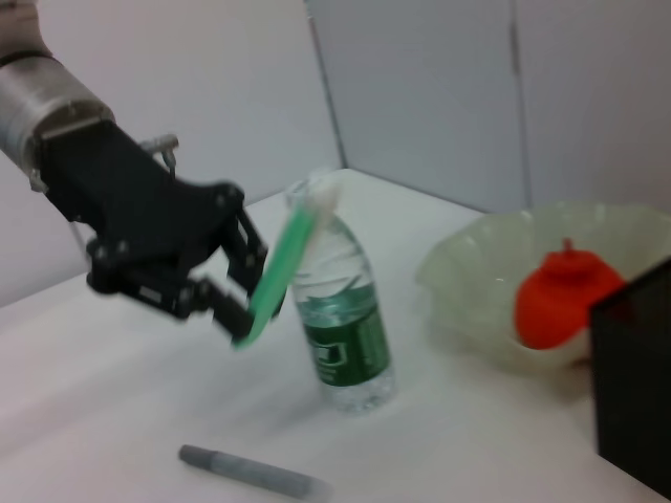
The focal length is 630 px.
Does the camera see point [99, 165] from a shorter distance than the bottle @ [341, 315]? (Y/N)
Y
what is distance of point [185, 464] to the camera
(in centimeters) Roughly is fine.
47 centimeters
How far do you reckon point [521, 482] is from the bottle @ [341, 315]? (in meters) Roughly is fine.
0.15 meters
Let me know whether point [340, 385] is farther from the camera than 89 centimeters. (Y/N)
N
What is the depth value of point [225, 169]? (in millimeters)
915 millimeters
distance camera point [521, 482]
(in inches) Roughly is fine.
15 inches
